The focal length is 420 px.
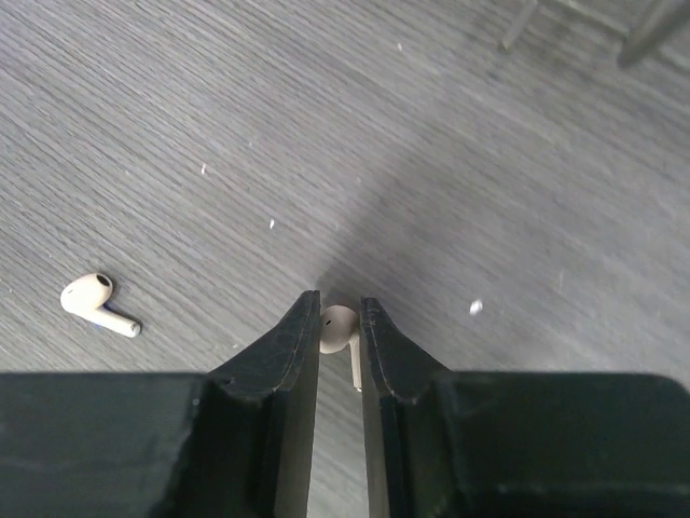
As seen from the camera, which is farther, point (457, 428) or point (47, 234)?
point (47, 234)

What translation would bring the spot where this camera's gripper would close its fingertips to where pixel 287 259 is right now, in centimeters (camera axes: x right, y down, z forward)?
(-1.9, -1.8, 0.9)

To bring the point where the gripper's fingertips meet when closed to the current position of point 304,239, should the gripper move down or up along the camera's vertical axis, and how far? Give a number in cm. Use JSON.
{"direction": "up", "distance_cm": 2.5}

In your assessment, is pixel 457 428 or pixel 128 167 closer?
pixel 457 428

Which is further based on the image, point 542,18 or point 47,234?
point 47,234

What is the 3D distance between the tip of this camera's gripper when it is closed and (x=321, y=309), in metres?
0.010

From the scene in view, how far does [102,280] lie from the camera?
0.166 meters

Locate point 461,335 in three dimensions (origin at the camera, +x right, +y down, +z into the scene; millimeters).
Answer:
(41, 27, 150)

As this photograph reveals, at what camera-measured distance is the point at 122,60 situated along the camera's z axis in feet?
0.540

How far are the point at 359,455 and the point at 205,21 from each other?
174 mm

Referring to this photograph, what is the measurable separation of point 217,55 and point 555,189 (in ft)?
0.434

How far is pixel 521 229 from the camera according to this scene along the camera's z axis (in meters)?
0.145

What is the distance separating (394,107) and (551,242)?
0.236ft

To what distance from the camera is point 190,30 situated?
0.160m

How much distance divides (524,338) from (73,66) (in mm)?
203

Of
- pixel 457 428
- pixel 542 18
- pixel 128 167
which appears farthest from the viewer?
pixel 128 167

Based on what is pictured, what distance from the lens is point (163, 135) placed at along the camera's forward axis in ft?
0.536

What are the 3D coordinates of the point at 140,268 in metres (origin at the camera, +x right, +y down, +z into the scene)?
(-0.082, 0.004, 0.168)

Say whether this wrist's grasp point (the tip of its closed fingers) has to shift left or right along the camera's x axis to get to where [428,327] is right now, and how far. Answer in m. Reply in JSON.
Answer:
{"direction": "right", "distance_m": 0.032}

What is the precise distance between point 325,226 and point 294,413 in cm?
9.3

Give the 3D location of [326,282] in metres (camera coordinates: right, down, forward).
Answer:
(-0.008, 0.009, 0.156)

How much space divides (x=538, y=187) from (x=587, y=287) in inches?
1.49

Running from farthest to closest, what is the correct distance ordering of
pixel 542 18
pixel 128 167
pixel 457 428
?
pixel 128 167
pixel 542 18
pixel 457 428

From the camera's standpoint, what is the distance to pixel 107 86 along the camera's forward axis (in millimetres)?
166

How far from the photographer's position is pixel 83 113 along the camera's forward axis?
168 millimetres

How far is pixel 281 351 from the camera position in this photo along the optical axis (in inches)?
3.62

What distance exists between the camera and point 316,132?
0.505 feet
